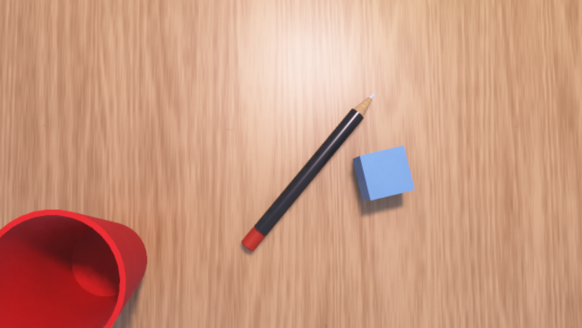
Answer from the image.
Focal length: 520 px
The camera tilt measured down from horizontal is 86 deg.
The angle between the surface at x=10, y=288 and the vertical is 7 deg.
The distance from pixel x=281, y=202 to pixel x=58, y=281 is 16 cm.
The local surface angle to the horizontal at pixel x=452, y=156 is 0 deg.
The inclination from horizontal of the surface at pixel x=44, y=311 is 83 deg.
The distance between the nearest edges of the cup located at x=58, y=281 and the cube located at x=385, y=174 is 15 cm.
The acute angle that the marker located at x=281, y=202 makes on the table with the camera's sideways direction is 50 deg.
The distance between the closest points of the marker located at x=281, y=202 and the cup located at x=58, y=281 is 7 cm.
